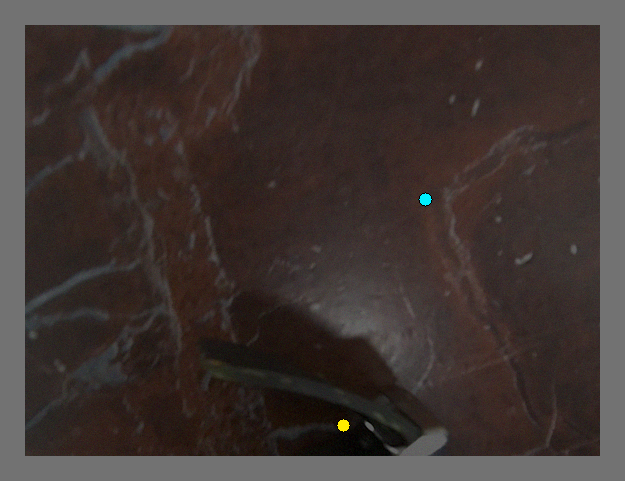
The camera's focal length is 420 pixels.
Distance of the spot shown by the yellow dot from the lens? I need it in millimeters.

99 mm

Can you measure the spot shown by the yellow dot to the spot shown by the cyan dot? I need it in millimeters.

53 mm

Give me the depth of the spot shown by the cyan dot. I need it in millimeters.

95 mm

